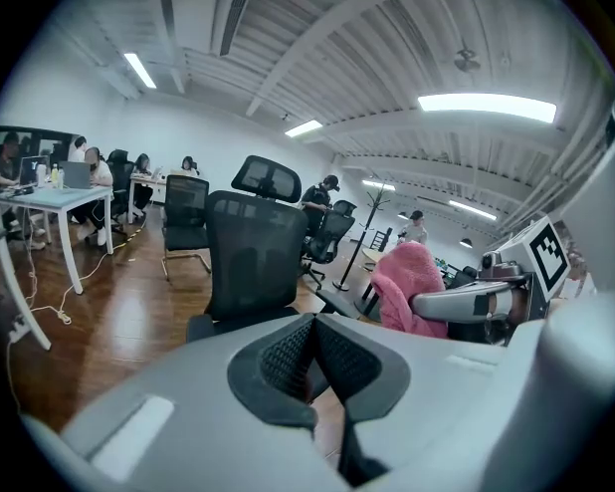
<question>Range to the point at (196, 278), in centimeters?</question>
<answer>Around 134.5 centimeters.</answer>
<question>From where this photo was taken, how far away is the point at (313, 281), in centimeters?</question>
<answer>Around 216.7 centimeters.</answer>
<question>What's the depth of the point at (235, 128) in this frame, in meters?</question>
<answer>Around 2.750 meters.</answer>
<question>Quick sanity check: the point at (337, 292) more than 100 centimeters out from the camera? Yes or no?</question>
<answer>Yes.</answer>
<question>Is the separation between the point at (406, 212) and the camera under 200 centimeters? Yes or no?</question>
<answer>No.</answer>
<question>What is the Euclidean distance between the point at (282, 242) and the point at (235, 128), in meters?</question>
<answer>Around 3.715 meters.</answer>
